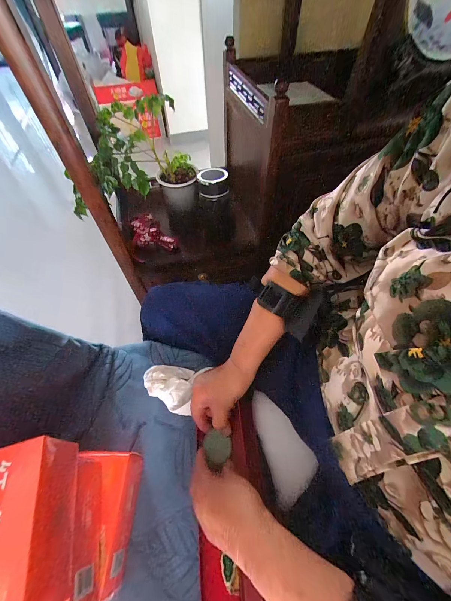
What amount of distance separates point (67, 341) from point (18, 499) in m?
0.247

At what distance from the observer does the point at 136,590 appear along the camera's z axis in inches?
11.82

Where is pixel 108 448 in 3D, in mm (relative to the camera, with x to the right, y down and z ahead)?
(-178, 225, 376)

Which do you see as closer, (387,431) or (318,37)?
(387,431)

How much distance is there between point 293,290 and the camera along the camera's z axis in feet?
1.102

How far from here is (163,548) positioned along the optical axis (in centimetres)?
32.1

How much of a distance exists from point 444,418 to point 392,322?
0.223 feet

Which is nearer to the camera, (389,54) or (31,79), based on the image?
(31,79)

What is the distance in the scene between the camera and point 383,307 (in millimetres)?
199

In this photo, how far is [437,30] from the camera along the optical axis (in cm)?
56.7

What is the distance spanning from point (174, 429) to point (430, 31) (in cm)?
100.9

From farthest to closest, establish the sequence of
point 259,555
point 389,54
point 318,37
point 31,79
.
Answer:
point 389,54 → point 318,37 → point 31,79 → point 259,555

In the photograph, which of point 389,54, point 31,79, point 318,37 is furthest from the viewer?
point 389,54

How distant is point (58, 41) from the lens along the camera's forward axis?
0.459 m

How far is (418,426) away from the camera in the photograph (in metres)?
0.168

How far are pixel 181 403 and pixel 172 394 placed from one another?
2.2 centimetres

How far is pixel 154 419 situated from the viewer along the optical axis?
1.331 feet

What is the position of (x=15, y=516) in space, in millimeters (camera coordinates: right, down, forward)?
(-168, 174, 198)

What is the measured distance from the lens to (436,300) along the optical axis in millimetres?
166

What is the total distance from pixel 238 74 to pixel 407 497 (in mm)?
753

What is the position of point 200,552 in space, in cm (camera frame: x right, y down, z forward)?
(-3.1, 31.9, 31.2)

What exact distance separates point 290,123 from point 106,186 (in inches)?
14.83

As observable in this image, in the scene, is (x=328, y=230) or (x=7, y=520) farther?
(x=328, y=230)
